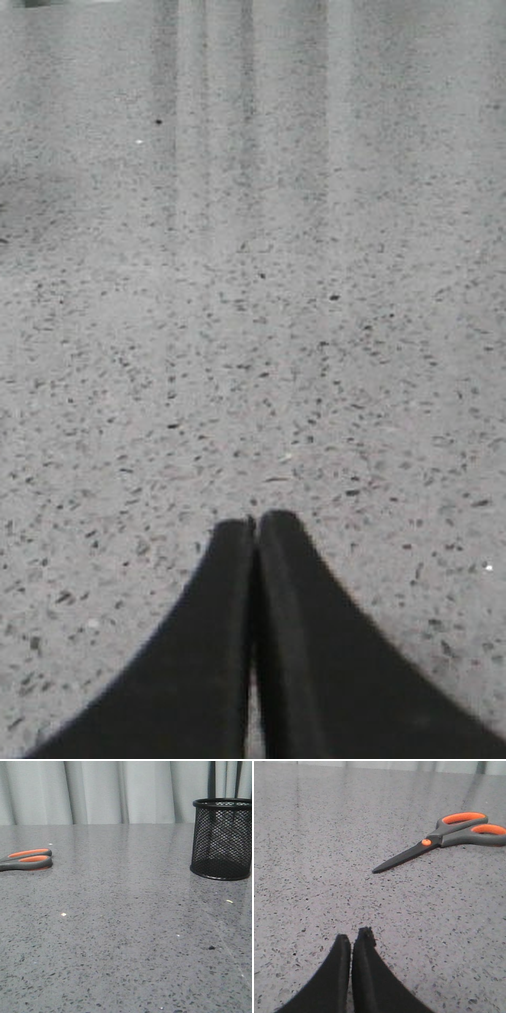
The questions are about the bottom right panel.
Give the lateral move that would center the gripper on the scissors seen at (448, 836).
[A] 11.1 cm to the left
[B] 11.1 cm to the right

B

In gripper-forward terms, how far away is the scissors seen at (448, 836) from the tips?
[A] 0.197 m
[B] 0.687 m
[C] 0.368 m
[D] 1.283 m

A

